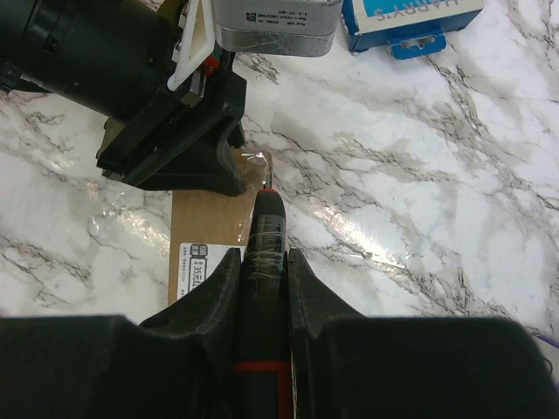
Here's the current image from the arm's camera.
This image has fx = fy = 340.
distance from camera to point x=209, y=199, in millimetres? about 260 millimetres
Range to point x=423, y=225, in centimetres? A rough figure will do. about 34 centimetres
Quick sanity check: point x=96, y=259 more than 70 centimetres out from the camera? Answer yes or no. no
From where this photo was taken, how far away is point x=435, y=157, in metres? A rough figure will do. about 0.34 metres
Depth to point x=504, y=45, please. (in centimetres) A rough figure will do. about 33 centimetres
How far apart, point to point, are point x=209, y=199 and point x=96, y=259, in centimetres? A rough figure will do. about 16 centimetres
